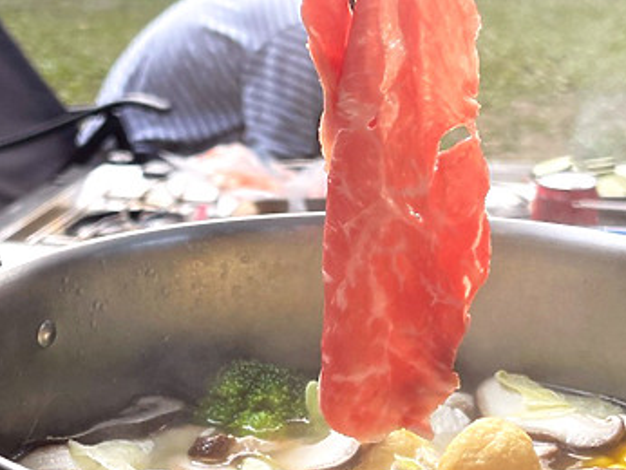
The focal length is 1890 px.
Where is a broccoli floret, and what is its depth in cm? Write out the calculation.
Position in the image: (254, 398)
Opposite edges: (201, 402), (306, 394)
Size in the image = sqrt((306 - 201)^2 + (402 - 394)^2) = 105 px
Actual size ≈ 3.3 cm
Depth = focal length * actual size / size in the image = 1890 * 3.3 / 105 = 59.4 cm
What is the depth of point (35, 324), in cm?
53.8
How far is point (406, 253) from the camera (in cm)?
53.6
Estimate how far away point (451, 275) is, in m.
0.541
